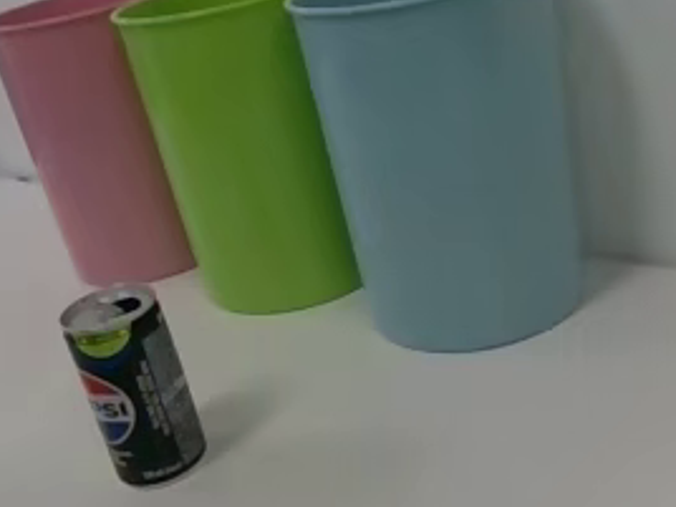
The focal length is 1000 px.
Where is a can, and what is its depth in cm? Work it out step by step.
Location: (137, 387)
Opposite edges: (99, 288), (171, 479)
Span in pixels = sqrt((171 - 99)^2 + (479 - 288)^2) = 204 px
Real span: about 11.3 cm
Depth = focal length * real span / span in pixels = 1000 * 11.3 / 204 = 55.4 cm
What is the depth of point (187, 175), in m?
0.689
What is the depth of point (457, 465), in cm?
52.0
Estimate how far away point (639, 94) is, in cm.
63.8
